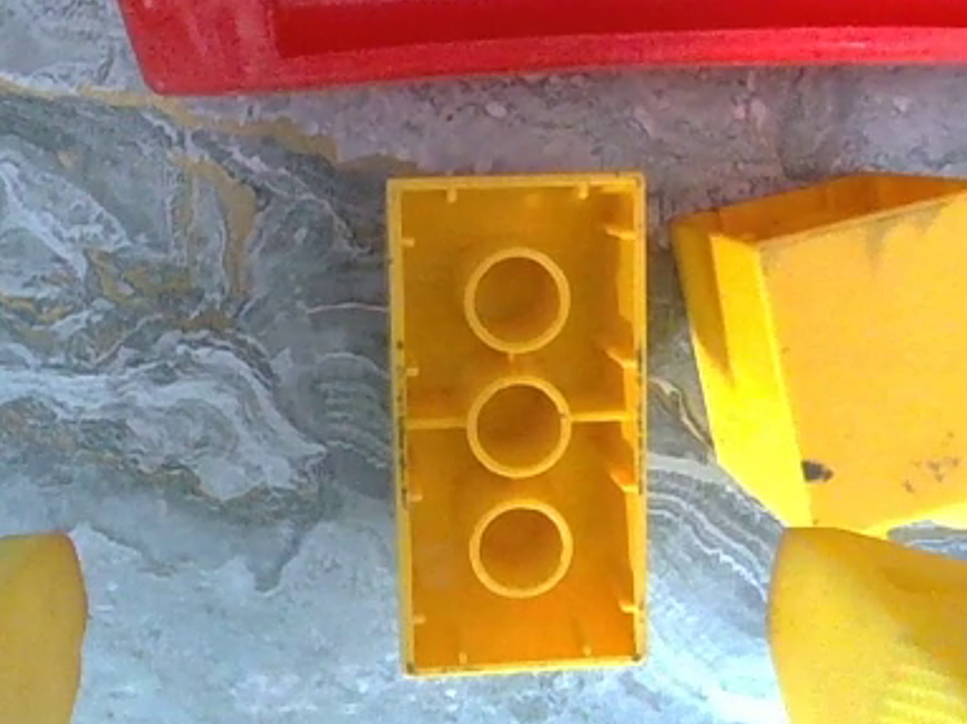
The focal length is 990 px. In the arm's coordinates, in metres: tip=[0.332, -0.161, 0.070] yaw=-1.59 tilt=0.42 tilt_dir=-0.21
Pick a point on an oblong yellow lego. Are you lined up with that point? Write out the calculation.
Oblong yellow lego: at (513, 420)
Going straight down, the gripper lands at: (402, 488)
Offset right in the image: about 0.014 m
Offset up in the image: about 0.007 m
Image right, in the arm's axes = (cos(yaw), sin(yaw)) = (cos(-1.59), sin(-1.59)) = (-0.019, -1.000)
Image up, in the arm's axes = (-sin(yaw), cos(yaw)) = (1.000, -0.019)
Move = offset right * image right + offset up * image up = 0.014 * (-0.019, -1.000) + 0.007 * (1.000, -0.019) = (0.007, -0.014) m
Goal = tip + move = (0.332, -0.161) + (0.007, -0.014) = (0.339, -0.175) m
Distance to move = sqrt(0.007^2 + (-0.014)^2) = 0.016 m
Lined up (within 0.02 m)? 0.016 < 0.02, so yes
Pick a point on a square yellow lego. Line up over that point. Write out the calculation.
Square yellow lego: at (862, 349)
Going straight down, the gripper lands at: (402, 488)
Offset right in the image: about 0.054 m
Offset up in the image: about 0.018 m
Image right, in the arm's axes = (cos(yaw), sin(yaw)) = (cos(-1.59), sin(-1.59)) = (-0.019, -1.000)
Image up, in the arm's axes = (-sin(yaw), cos(yaw)) = (1.000, -0.019)
Move = offset right * image right + offset up * image up = 0.054 * (-0.019, -1.000) + 0.018 * (1.000, -0.019) = (0.017, -0.054) m
Goal = tip + move = (0.332, -0.161) + (0.017, -0.054) = (0.349, -0.215) m
Distance to move = sqrt(0.017^2 + (-0.054)^2) = 0.057 m
Lined up before moving (within 0.02 m)? 0.057 >= 0.02, so no
